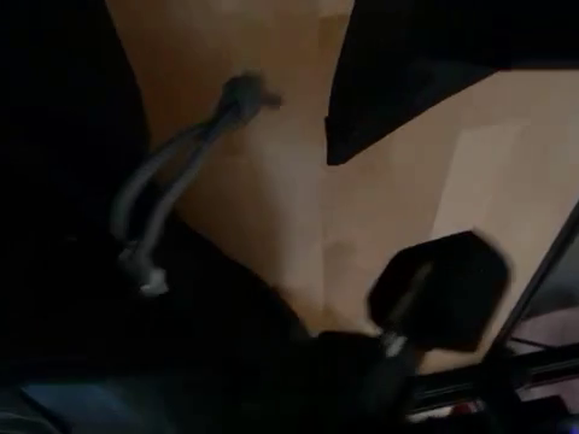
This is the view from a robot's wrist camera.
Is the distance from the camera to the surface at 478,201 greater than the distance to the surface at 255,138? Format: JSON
{"result": true}
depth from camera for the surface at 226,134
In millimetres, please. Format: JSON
{"result_mm": 214}
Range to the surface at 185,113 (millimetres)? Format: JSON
{"result_mm": 201}
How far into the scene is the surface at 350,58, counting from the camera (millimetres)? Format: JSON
{"result_mm": 83}
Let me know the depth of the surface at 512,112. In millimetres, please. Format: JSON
{"result_mm": 241}
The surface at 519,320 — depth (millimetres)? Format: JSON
{"result_mm": 439}
